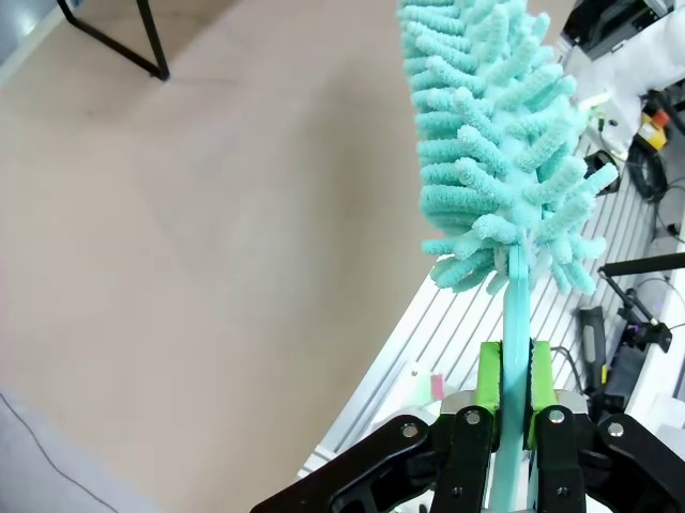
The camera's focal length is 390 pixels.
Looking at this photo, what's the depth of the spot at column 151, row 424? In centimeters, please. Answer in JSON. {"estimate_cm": 31.3}
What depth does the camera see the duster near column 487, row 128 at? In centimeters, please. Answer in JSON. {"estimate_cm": 14.1}
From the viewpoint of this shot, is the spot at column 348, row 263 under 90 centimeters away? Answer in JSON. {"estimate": true}
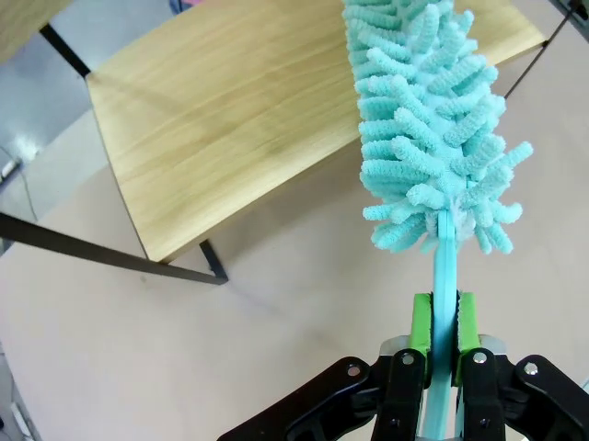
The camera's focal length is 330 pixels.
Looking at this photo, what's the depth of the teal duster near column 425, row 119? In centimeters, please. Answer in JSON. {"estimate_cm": 14.1}
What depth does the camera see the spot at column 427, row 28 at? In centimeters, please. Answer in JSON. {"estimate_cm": 14.1}
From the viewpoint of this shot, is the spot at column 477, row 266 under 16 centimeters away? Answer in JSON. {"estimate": false}
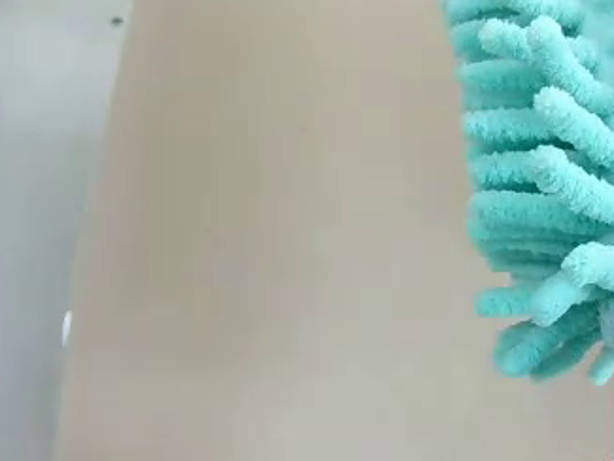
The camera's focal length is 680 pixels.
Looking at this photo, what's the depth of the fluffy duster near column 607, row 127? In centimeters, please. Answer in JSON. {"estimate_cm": 14.4}
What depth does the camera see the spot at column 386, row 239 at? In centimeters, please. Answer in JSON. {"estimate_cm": 50.7}
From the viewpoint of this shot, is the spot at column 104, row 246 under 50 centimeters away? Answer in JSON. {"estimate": true}
